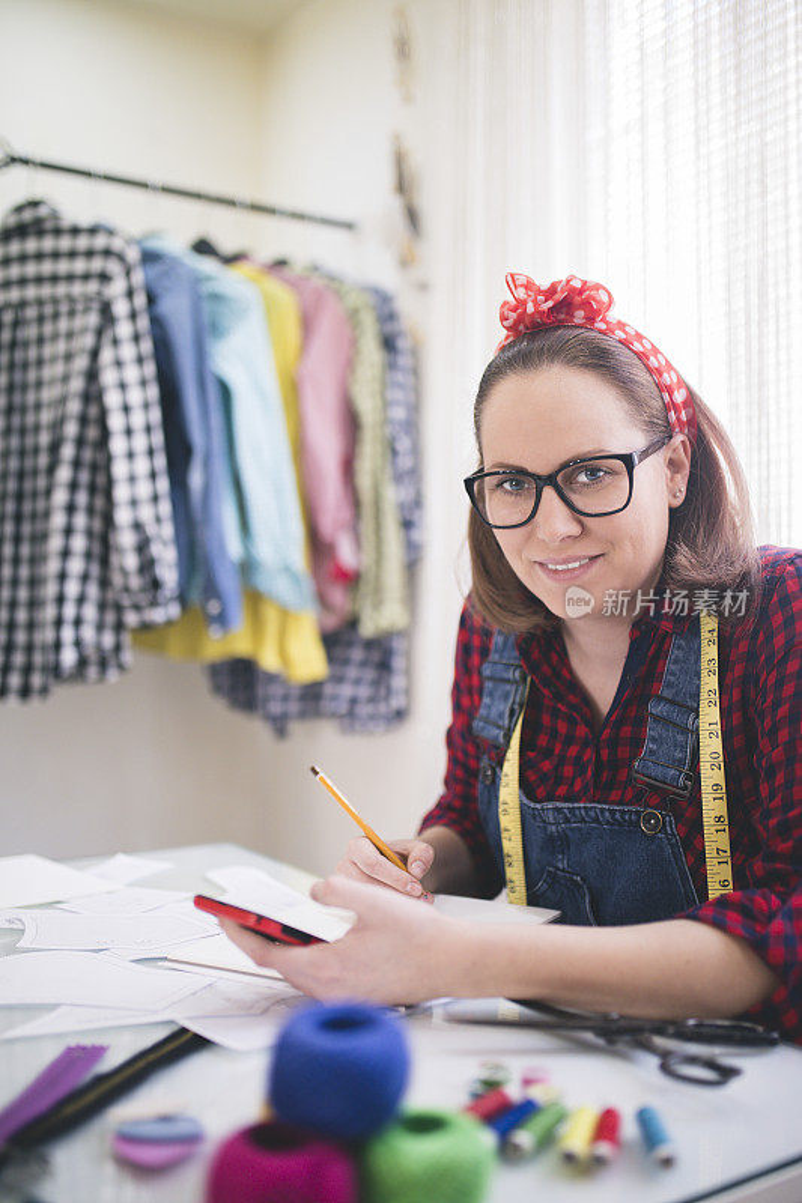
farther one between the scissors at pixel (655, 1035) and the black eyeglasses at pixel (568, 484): The black eyeglasses.
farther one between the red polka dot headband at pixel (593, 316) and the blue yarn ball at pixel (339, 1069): The red polka dot headband.
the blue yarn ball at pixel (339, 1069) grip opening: 0.075 meters.
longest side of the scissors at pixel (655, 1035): 0.184 meters.
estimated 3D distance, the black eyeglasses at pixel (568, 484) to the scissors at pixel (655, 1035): 0.457 meters.
